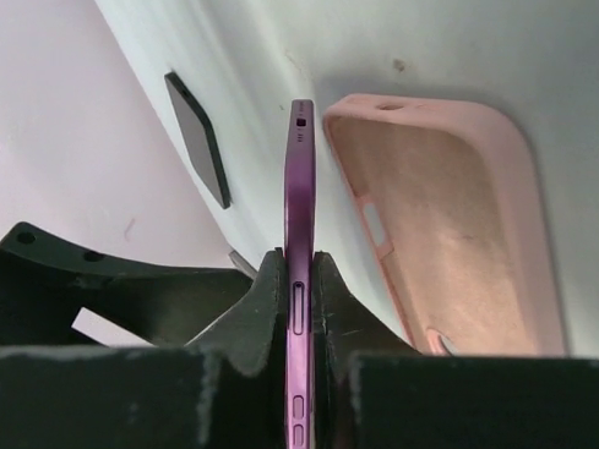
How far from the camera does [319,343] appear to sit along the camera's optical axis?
3.20 inches

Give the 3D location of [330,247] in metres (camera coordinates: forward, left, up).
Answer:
(0.278, -0.018, -0.013)

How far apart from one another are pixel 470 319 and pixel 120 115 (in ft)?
2.039

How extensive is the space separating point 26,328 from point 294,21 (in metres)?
0.182

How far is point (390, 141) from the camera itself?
0.144 meters

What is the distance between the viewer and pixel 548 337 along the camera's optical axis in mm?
130

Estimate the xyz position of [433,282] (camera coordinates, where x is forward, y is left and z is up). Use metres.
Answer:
(0.179, -0.050, -0.021)

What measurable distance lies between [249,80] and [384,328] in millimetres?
187

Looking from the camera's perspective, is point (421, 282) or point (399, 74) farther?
point (421, 282)

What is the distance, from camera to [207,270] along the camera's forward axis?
0.224 metres

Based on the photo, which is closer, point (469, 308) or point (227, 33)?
point (469, 308)

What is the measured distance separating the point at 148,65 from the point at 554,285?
469mm

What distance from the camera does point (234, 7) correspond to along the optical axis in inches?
8.21

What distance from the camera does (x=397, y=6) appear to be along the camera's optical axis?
116 millimetres

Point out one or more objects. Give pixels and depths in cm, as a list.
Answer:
- purple phone [299, 215]: 12.0 cm
- pink phone case [448, 228]: 15.1 cm

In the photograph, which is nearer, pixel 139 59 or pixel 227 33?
pixel 227 33

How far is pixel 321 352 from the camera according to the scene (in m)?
0.076

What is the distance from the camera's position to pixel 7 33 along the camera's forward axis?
59.9 cm
